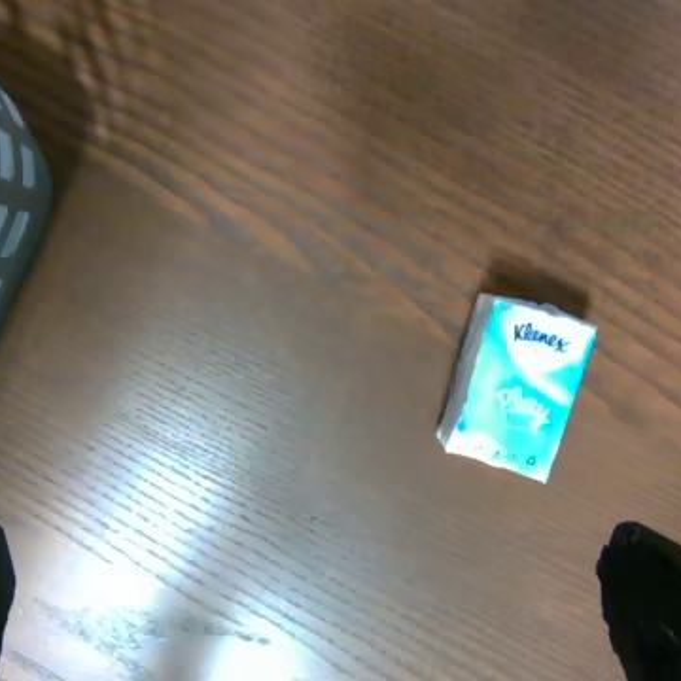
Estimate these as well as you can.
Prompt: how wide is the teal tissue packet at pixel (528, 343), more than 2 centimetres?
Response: Yes.

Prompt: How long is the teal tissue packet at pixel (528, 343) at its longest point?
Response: 7.5 centimetres.

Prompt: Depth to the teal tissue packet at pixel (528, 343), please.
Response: 27.3 centimetres from the camera.

